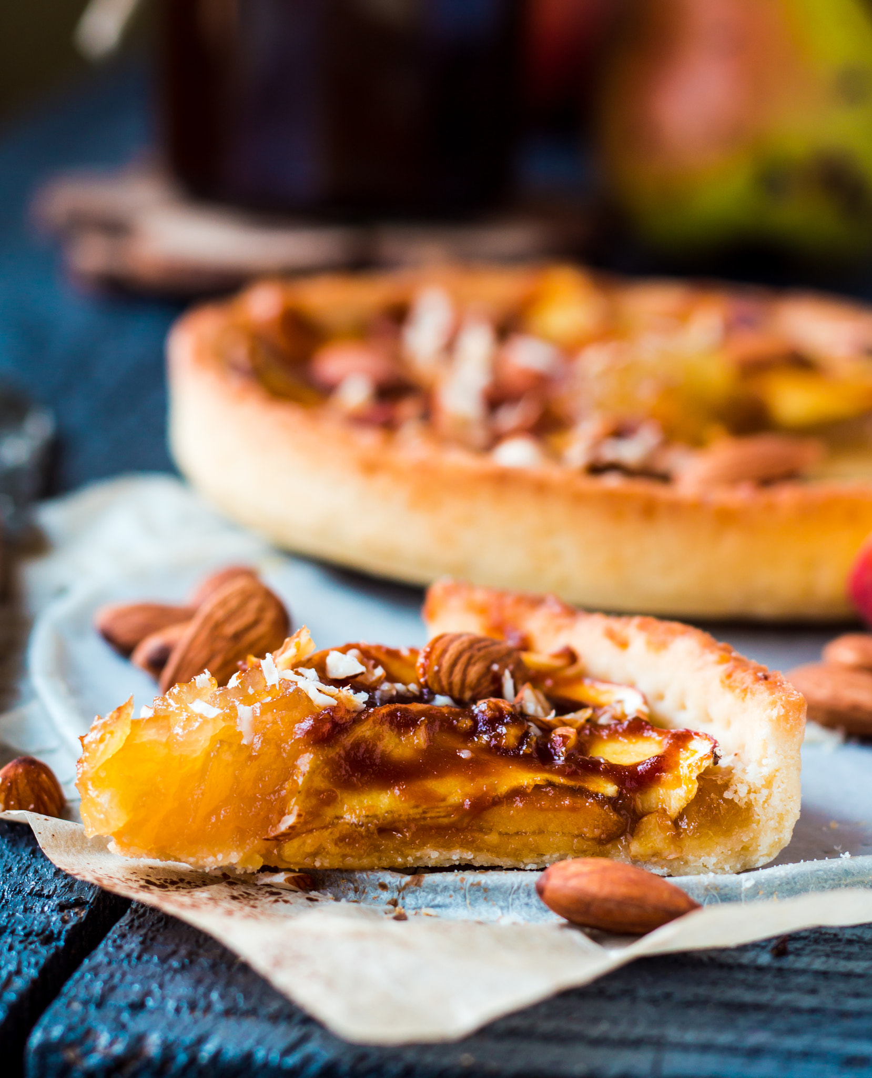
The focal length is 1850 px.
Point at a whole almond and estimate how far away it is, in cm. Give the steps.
Position in the image: (611, 896)
Endpoints: (536, 883), (696, 909)
Span in pixels = sqrt((696 - 536)^2 + (909 - 883)^2) = 162 px
Real span: about 2.3 cm
Distance = focal length * real span / span in pixels = 1850 * 2.3 / 162 = 26.3 cm
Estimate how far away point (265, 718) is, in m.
0.279
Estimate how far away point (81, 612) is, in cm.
36.8
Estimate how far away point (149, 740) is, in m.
0.275
